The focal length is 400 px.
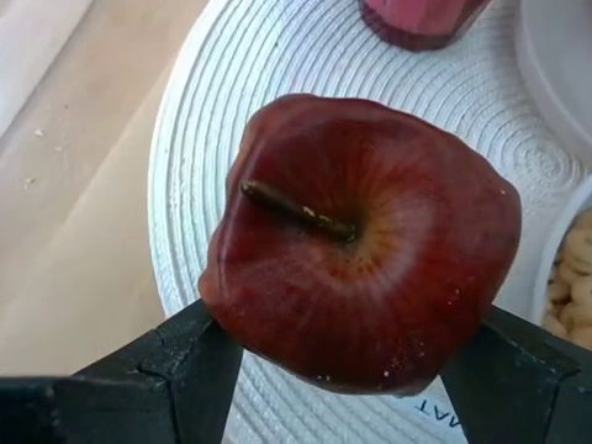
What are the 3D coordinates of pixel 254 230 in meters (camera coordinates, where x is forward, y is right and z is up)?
(0.068, -0.007, -0.001)

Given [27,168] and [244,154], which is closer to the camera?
[244,154]

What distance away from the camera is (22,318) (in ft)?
0.556

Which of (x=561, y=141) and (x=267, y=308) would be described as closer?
(x=267, y=308)

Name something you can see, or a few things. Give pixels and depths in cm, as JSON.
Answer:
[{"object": "red apple", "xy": [360, 241], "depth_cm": 6.9}]

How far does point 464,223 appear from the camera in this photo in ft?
0.219

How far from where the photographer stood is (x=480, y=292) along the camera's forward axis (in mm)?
68

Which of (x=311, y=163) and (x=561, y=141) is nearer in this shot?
(x=311, y=163)

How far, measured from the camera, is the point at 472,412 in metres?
0.080

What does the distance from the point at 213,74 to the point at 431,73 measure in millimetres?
109

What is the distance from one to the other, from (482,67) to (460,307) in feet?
0.587

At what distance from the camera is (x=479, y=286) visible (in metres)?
0.068

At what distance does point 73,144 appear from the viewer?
189 mm

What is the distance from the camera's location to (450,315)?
68mm

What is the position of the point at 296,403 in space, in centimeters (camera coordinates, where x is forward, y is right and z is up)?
(16.2, 0.0, -7.4)

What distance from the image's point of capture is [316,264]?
0.068 m

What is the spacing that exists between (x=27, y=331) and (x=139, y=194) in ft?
0.243

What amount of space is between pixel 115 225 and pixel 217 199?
47 mm
